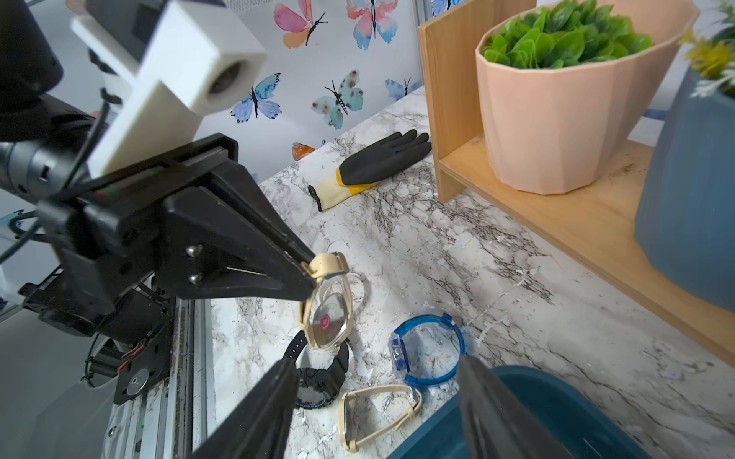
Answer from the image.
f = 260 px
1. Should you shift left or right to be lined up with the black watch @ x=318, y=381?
Left.
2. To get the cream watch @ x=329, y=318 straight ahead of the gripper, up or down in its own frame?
Down.
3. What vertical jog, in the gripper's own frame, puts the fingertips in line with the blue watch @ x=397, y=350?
Down: 12.4 centimetres.
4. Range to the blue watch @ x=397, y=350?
Around 25.1 centimetres.
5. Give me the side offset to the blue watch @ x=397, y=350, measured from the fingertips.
Right: 2.7 centimetres.
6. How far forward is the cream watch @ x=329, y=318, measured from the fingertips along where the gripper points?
Around 4.9 centimetres.
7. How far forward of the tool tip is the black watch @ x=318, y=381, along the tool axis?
Around 9.6 centimetres.
